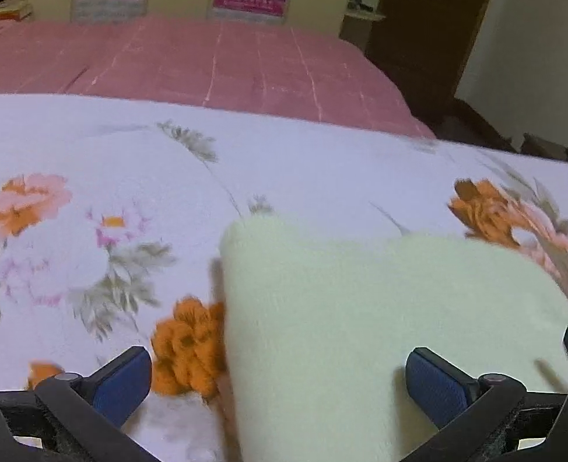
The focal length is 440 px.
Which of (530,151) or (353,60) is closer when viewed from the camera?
(353,60)

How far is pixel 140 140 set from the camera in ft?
0.95

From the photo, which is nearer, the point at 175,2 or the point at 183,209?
the point at 183,209

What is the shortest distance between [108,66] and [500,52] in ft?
9.34

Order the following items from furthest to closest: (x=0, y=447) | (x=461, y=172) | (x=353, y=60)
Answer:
(x=353, y=60) > (x=461, y=172) > (x=0, y=447)

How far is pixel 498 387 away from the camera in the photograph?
9.1 cm

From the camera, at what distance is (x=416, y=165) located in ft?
1.14

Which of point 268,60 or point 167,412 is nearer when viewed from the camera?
point 167,412

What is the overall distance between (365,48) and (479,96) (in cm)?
102.4

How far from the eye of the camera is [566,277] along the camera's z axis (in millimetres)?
271

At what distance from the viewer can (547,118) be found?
2.37 meters

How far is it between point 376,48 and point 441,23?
0.54 metres

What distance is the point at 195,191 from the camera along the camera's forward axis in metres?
0.26

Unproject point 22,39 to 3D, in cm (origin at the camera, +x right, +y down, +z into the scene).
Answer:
(-100.2, -74.9, 134.3)

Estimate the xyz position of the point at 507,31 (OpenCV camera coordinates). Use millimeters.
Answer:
(1649, -1495, 2684)

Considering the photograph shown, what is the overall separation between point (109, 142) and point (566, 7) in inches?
117.77

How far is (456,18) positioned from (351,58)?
176.8cm

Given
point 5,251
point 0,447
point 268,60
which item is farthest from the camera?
point 268,60

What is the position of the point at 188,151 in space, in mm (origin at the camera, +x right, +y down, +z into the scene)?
(-65, -54, 289)

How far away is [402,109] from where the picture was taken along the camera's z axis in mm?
1248

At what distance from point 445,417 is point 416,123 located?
1.18 meters

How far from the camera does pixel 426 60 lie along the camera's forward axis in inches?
115.45

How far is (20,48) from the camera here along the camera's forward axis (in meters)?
1.27
